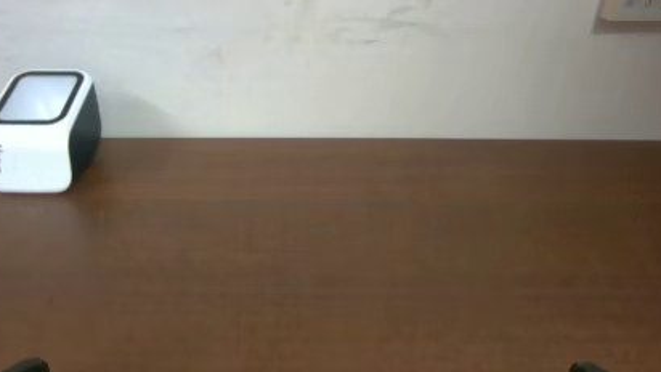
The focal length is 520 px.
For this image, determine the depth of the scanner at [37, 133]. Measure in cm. About 47.8 centimetres.
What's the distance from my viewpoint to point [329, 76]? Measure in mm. About 632 millimetres.
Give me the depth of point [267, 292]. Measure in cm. About 38.2 centimetres.
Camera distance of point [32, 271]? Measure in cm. About 39.1 centimetres.
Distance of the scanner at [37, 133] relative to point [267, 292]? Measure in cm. About 28.0 centimetres.
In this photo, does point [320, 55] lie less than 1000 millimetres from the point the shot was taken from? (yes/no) Yes.
